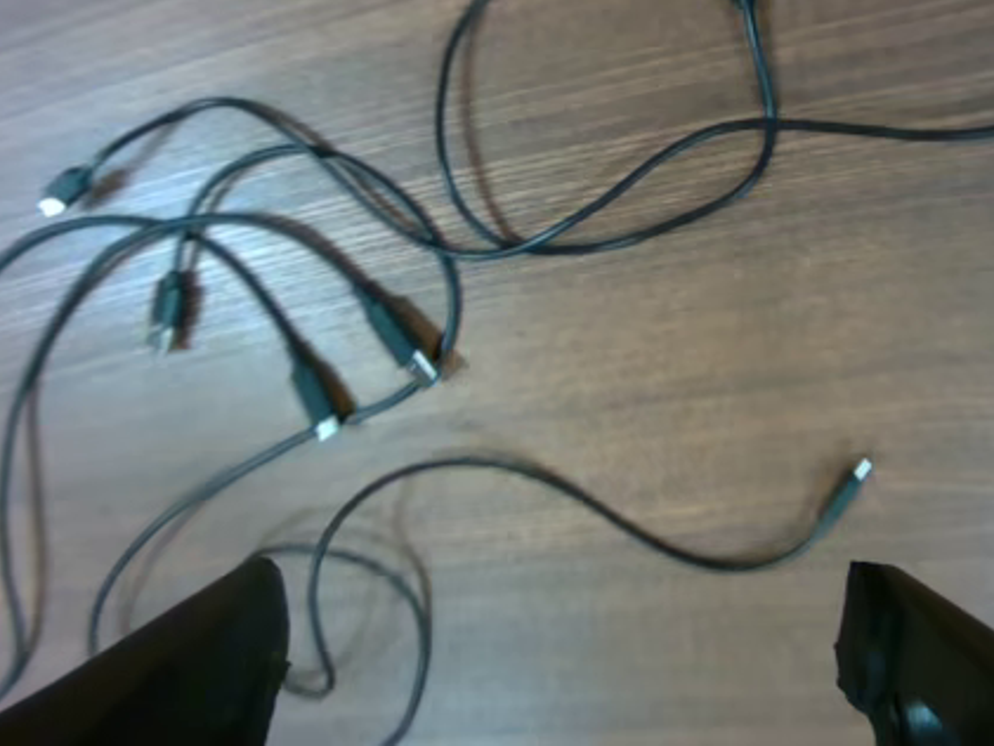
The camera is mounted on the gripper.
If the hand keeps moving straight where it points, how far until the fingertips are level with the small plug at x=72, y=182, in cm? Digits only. 23.4
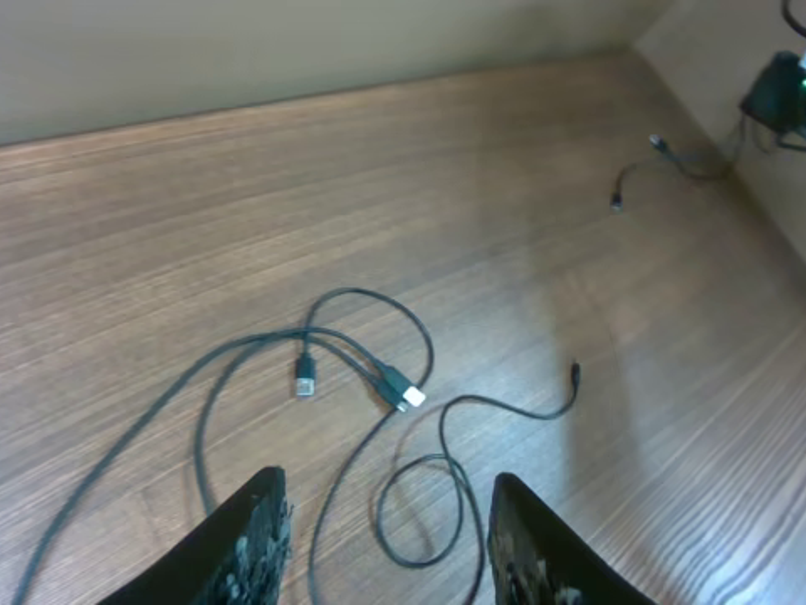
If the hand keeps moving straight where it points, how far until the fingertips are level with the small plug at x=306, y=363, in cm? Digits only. 29.8
